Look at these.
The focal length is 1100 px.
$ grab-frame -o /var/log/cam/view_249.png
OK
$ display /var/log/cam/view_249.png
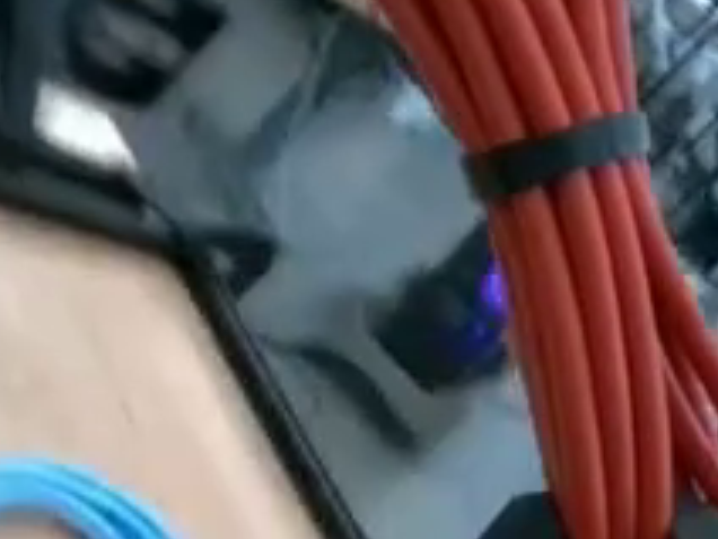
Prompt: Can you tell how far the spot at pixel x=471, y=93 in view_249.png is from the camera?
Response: 9 cm

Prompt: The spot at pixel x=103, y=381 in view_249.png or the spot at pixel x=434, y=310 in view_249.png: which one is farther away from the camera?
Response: The spot at pixel x=434, y=310 in view_249.png

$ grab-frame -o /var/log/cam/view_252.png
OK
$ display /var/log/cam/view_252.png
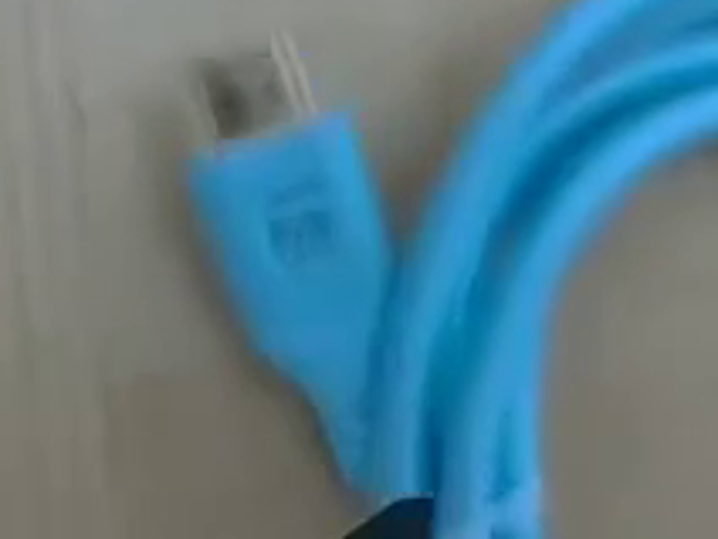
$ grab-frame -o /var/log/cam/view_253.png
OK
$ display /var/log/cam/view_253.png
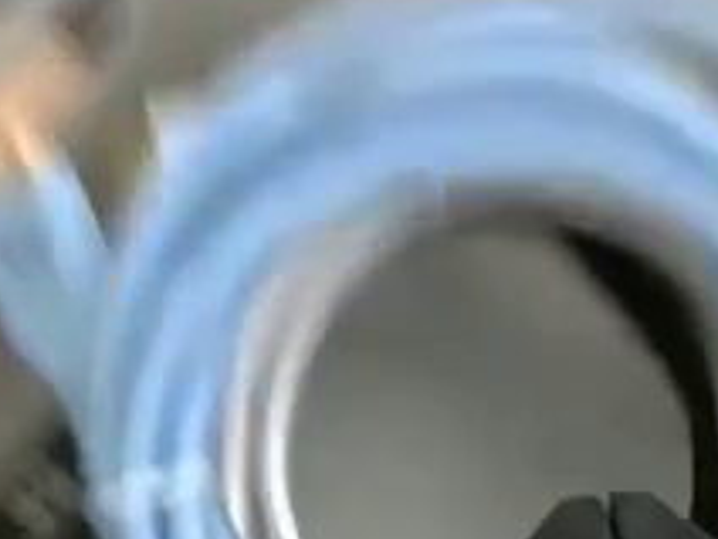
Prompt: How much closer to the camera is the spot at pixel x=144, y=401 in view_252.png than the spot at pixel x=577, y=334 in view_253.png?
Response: 12 cm

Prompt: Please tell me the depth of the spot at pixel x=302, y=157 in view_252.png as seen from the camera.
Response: 12 cm

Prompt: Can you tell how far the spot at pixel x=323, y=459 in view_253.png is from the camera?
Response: 22 cm

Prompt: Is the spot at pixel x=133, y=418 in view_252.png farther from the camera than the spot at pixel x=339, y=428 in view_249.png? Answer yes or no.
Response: No

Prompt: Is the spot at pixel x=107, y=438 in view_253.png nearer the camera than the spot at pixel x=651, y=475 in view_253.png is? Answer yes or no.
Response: Yes

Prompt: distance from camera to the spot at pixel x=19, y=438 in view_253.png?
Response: 21 cm

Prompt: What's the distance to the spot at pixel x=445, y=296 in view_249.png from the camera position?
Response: 285 cm

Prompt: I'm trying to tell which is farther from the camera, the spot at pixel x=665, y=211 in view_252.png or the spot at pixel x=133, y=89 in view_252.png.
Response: The spot at pixel x=665, y=211 in view_252.png

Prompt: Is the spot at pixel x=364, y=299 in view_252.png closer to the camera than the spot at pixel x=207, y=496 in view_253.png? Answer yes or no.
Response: Yes

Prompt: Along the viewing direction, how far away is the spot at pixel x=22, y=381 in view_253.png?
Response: 22 cm

